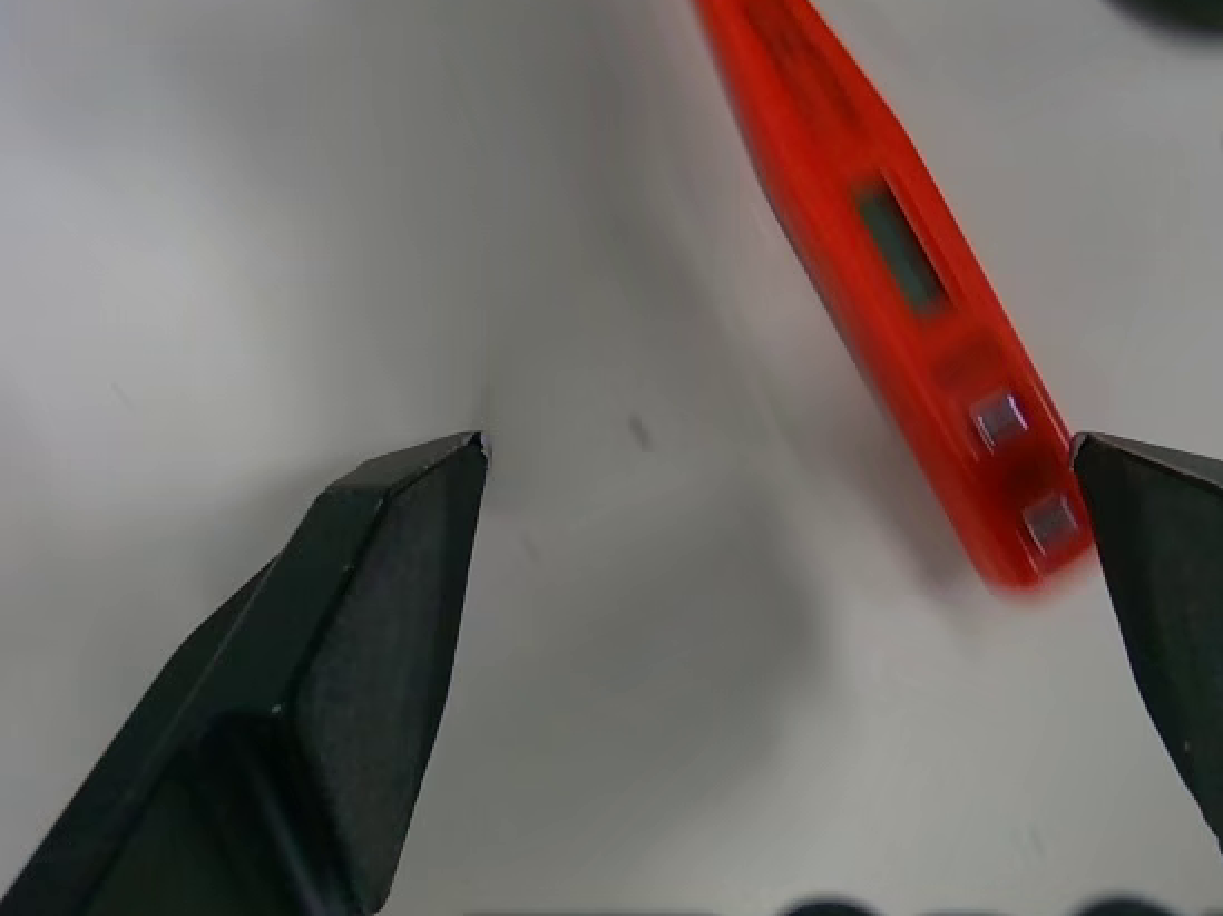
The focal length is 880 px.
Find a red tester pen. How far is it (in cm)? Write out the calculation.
Pixel: (892, 261)
Edges: (801, 257), (932, 185)
Size in pixels = √((932 - 801)² + (257 - 185)²) = 149 px
Physical size ≈ 1.7 cm
Depth = focal length · physical size / size in pixels = 880 · 1.7 / 149 = 10.0 cm
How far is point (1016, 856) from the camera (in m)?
0.117
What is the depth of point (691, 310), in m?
0.110
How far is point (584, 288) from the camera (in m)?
0.107
